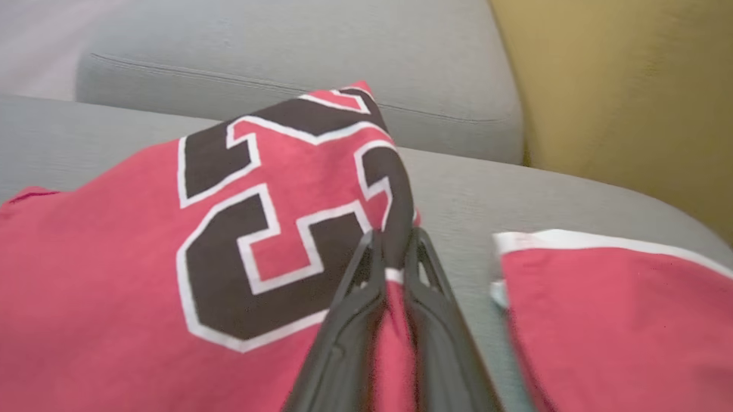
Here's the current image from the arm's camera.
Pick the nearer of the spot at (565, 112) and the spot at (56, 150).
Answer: the spot at (56, 150)
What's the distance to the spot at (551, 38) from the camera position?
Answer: approximately 48.8 cm
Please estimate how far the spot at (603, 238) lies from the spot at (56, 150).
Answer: approximately 32.6 cm
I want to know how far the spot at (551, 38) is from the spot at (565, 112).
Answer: approximately 12.7 cm
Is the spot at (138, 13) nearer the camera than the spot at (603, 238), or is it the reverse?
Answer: the spot at (603, 238)
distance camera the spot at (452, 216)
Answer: approximately 23.6 cm
